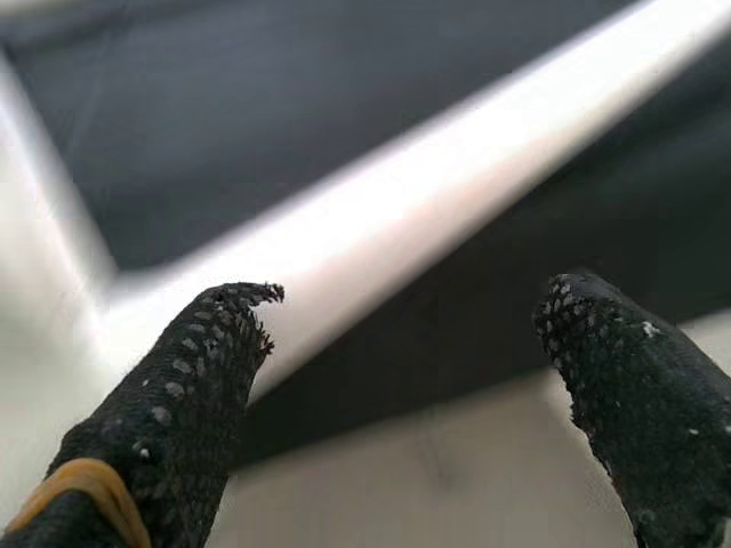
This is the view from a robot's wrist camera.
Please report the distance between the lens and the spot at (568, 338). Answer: 8.7cm
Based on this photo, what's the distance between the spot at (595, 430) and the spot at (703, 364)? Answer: 2.2cm
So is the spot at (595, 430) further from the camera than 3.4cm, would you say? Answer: yes
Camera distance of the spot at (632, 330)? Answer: 7.1cm
